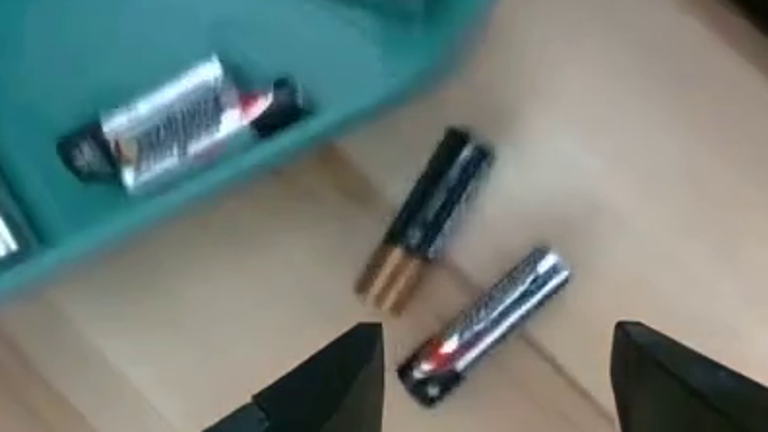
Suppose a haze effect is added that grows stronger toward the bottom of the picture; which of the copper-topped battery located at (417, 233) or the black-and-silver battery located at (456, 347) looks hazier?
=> the black-and-silver battery
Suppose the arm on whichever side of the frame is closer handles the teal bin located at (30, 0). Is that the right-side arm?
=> no
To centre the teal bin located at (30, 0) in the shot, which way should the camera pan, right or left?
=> left
